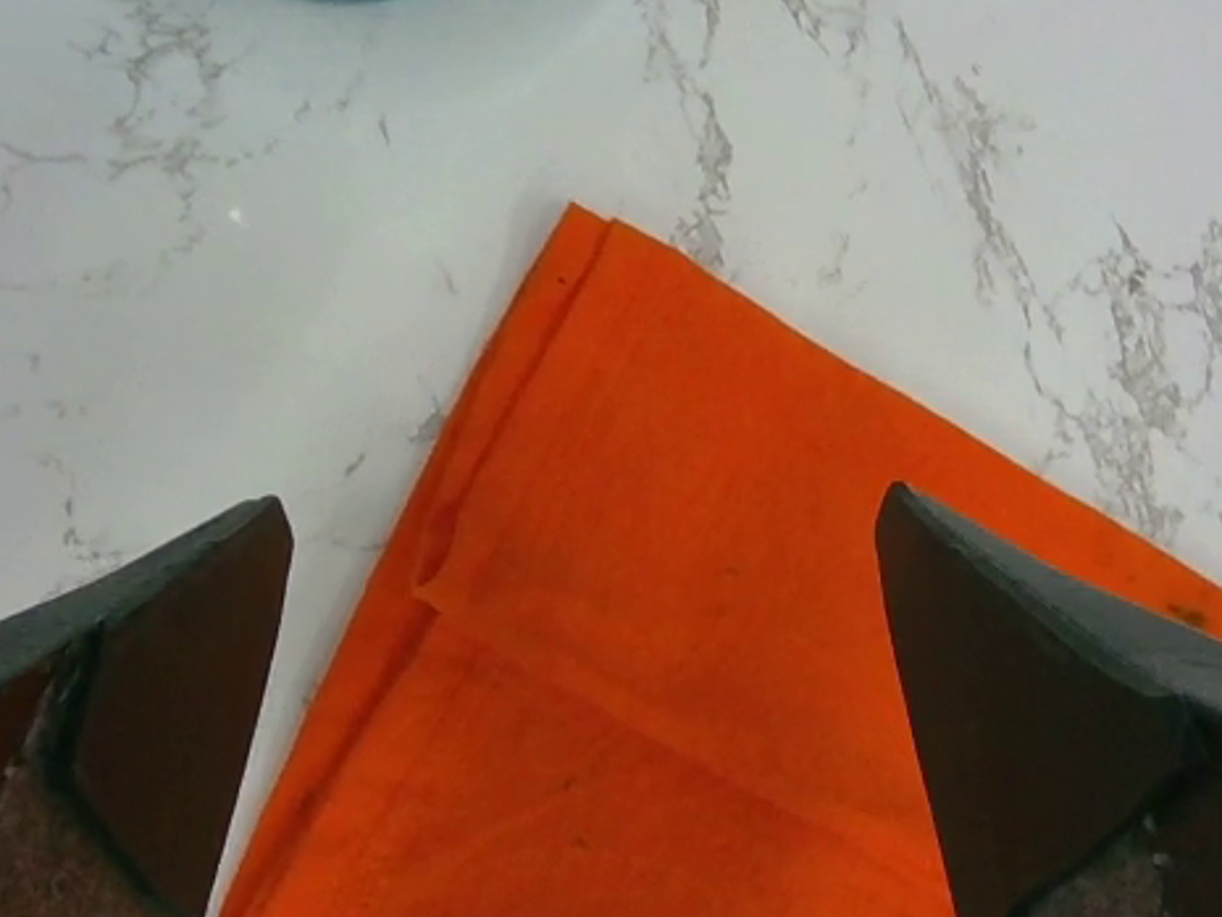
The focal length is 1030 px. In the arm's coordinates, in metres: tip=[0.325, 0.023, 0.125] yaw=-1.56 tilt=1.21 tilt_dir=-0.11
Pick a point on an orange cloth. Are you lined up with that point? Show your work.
Orange cloth: at (603, 779)
Going straight down, the gripper lands at: (457, 599)
Error right in the image ≈ 0.039 m
Error up in the image ≈ -0.040 m
Image right, in the arm's axes = (cos(yaw), sin(yaw)) = (cos(-1.56), sin(-1.56)) = (0.011, -1.000)
Image up, in the arm's axes = (-sin(yaw), cos(yaw)) = (1.000, 0.011)
Move = error right × image right + error up × image up = 0.039 × (0.011, -1.000) + (-0.040) × (1.000, 0.011) = (-0.040, -0.039) m
New position = tip + move = (0.325, 0.023) + (-0.040, -0.039) = (0.285, -0.016) m
Length of the move = √((-0.040)² + (-0.039)²) = 0.056 m
Lined up (within 0.02 m)? 0.056 ≥ 0.02, so no
